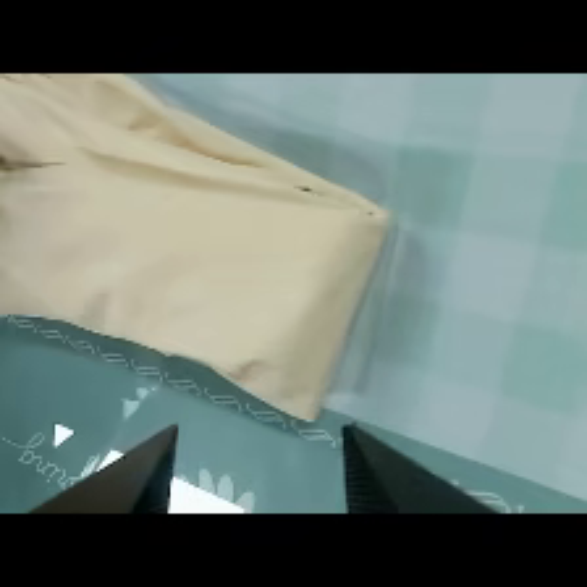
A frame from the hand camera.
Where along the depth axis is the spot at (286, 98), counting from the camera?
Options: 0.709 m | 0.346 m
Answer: 0.346 m
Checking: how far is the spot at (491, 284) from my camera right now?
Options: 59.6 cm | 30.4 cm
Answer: 30.4 cm
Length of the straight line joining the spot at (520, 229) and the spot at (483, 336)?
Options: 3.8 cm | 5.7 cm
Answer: 5.7 cm
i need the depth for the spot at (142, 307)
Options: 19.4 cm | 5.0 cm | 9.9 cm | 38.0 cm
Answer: 38.0 cm
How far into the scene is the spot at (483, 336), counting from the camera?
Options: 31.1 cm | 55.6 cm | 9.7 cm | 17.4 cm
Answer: 31.1 cm
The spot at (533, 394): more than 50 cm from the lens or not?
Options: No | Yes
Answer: No
